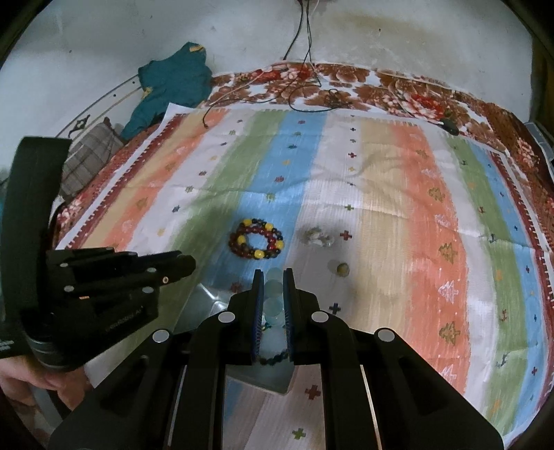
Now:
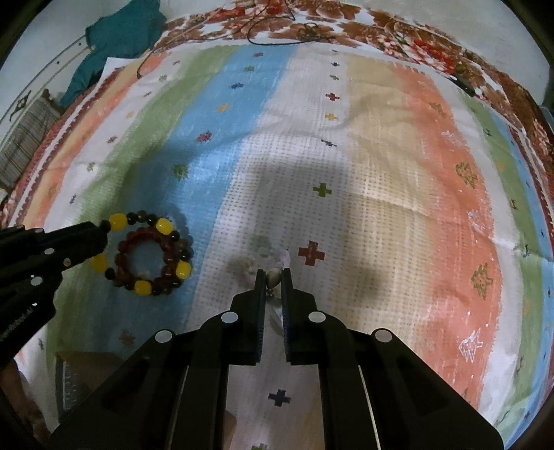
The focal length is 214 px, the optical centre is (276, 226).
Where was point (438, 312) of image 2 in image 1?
[418, 267]
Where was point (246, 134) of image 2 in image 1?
[306, 179]
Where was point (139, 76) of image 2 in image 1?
[207, 127]
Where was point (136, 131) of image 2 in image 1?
[225, 170]
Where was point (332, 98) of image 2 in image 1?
[352, 156]
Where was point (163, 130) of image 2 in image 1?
[247, 173]
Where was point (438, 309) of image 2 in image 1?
[417, 265]
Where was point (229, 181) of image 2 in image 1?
[300, 204]
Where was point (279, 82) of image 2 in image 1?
[319, 146]
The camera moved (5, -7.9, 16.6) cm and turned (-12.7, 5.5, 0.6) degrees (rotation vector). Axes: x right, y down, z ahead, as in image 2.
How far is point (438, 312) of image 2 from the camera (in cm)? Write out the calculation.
In image 1: (418, 267)
Lens distortion: too large to triangulate
Depth ≈ 13.4 cm
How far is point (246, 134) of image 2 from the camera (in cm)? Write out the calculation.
In image 1: (306, 179)
Lens distortion: too large to triangulate
Depth ≈ 21.8 cm
